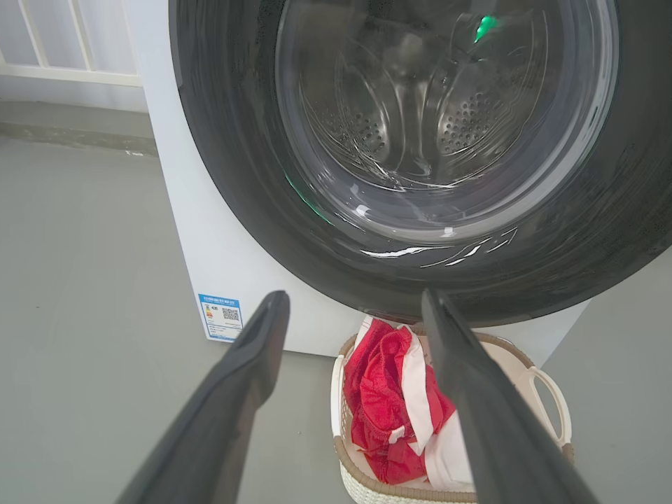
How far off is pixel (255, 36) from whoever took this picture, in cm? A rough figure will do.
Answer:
31 cm
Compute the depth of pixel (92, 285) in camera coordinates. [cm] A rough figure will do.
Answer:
75 cm
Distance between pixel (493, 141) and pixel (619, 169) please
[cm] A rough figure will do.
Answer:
12 cm
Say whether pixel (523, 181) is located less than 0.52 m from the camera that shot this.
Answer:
Yep
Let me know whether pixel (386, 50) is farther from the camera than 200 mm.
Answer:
Yep
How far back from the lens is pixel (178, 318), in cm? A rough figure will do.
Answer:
69 cm
